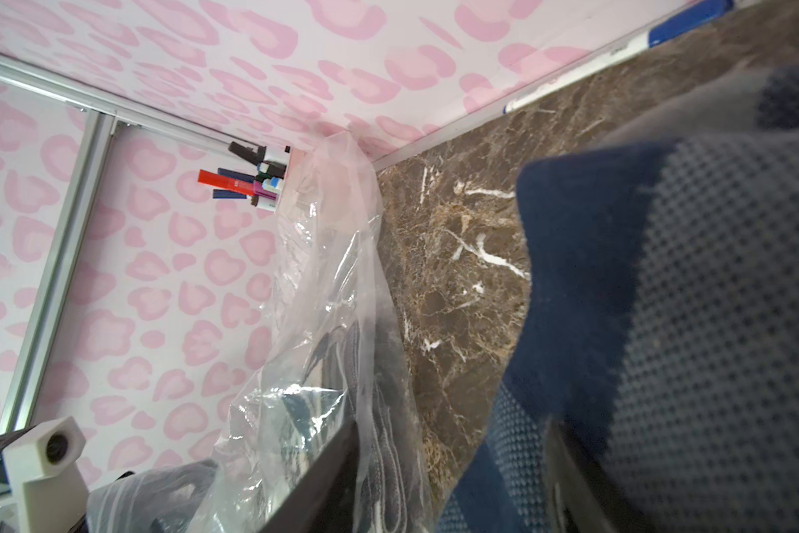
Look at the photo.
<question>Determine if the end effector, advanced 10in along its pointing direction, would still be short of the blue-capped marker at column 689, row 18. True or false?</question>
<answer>false</answer>
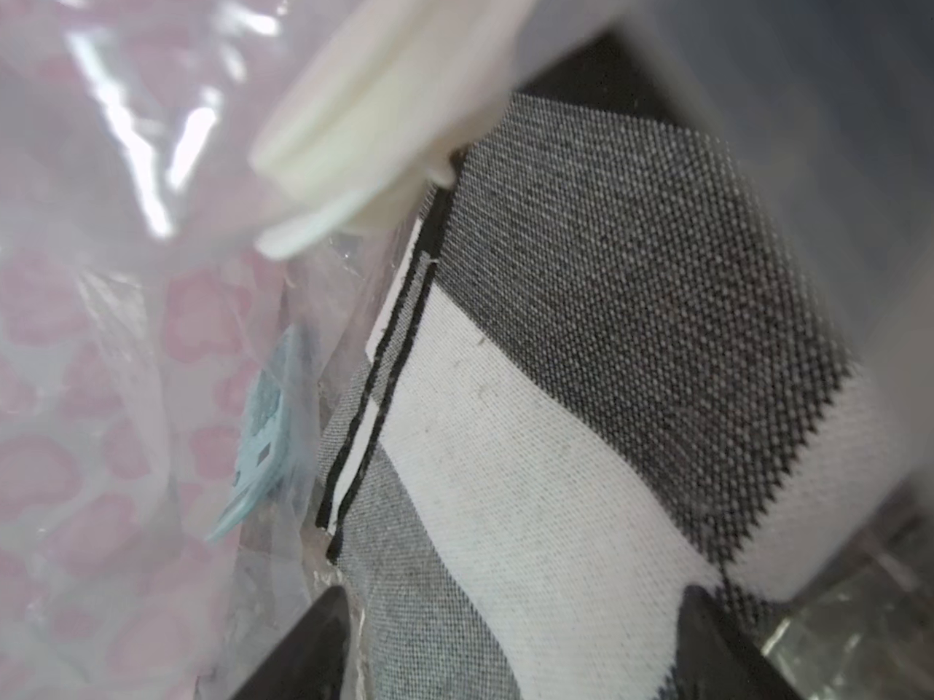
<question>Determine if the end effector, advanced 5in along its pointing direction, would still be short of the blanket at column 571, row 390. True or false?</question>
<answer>false</answer>
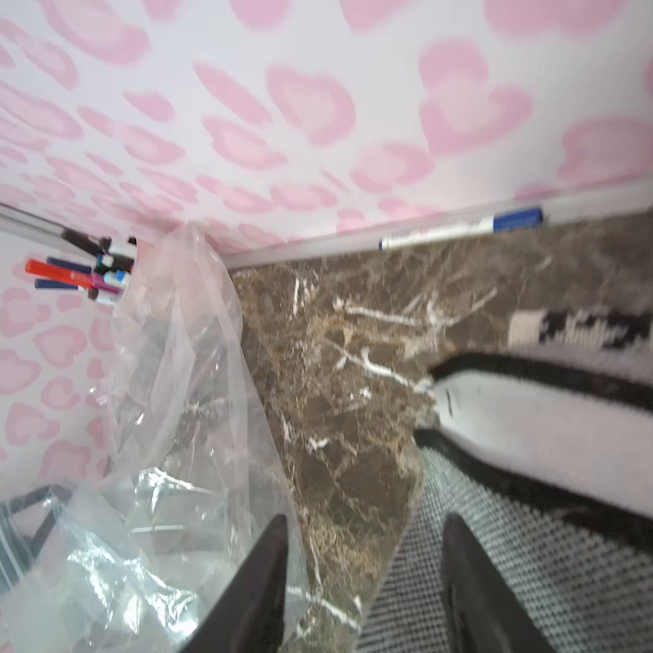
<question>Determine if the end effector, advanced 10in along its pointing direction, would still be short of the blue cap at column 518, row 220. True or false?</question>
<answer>false</answer>
